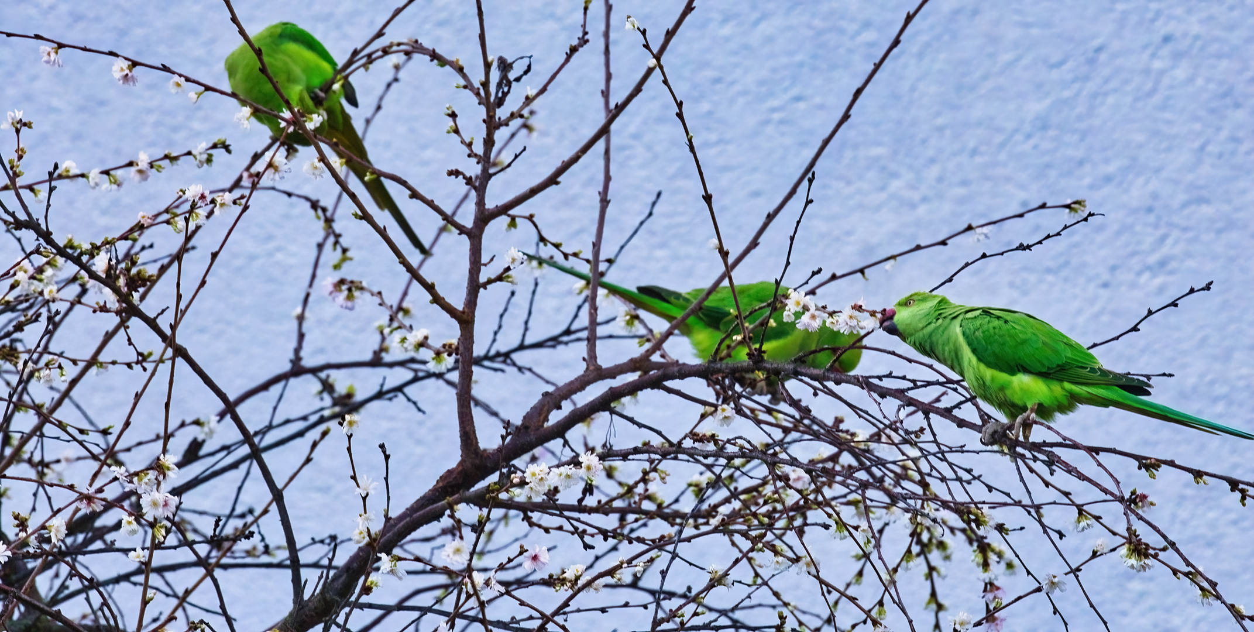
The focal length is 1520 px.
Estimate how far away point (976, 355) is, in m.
1.547
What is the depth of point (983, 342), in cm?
153.6
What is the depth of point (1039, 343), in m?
1.492
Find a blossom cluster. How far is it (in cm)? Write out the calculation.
Location: (824, 315)
Edges: (784, 308), (874, 326)
Size in the image = √((874 - 784)² + (326 - 308)²) = 92 px
True size ≈ 8.5 cm
Distance from the camera = focal length · true size / size in the image = 1520 · 8.5 / 92 = 140.4 cm
